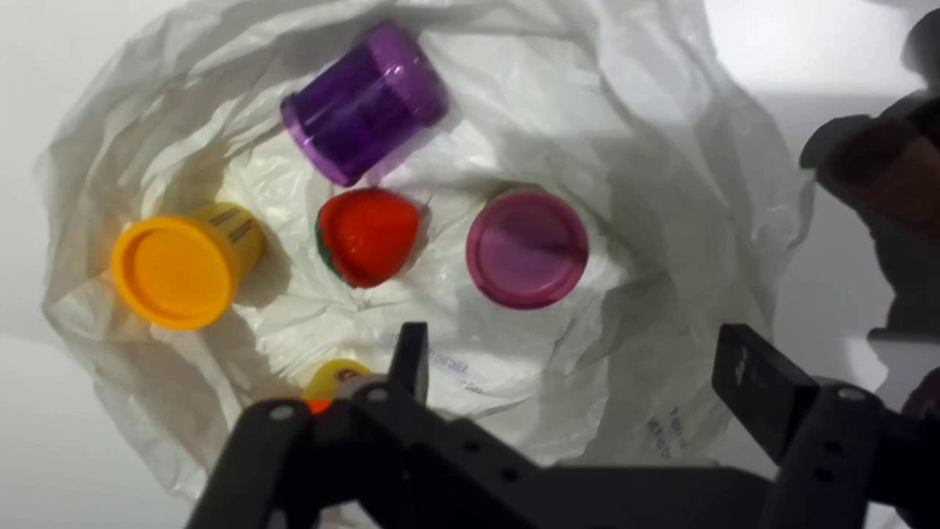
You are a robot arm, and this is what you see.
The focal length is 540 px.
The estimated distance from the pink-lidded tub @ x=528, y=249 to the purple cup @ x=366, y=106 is 0.088 m.
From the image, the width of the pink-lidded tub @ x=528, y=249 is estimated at 0.051 m.
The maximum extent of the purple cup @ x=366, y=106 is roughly 0.063 m.
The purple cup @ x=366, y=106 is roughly 0.042 m across.
